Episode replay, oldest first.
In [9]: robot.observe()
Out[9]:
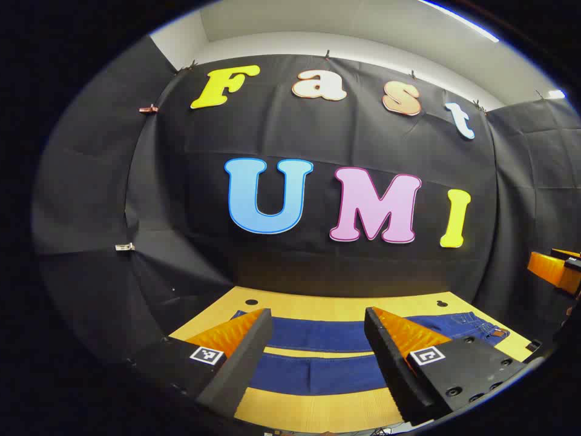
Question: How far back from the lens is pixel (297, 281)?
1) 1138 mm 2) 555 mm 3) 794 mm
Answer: 3

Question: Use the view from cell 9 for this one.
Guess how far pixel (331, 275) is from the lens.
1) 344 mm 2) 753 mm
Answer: 2

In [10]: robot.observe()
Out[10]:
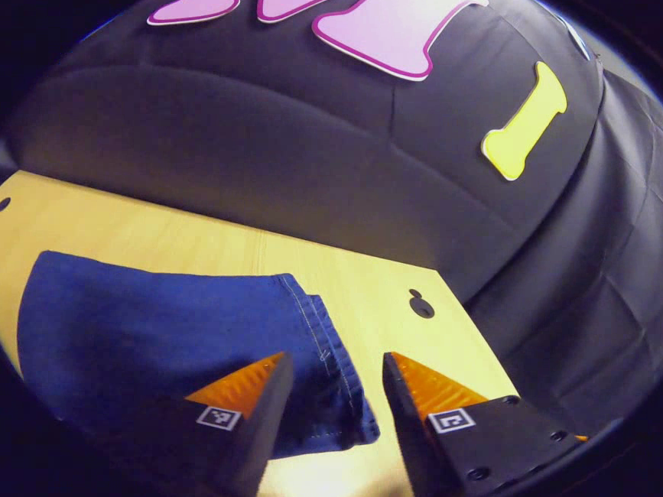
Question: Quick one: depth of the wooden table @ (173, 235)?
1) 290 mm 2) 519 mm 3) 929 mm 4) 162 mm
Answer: 1

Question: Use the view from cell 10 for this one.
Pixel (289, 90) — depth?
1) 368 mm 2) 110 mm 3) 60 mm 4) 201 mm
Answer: 4

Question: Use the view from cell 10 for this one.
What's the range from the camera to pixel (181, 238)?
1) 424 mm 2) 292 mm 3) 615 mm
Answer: 2

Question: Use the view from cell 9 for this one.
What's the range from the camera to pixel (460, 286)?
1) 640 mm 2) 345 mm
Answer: 1

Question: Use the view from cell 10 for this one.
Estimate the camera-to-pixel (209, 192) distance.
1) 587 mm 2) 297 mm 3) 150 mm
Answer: 2

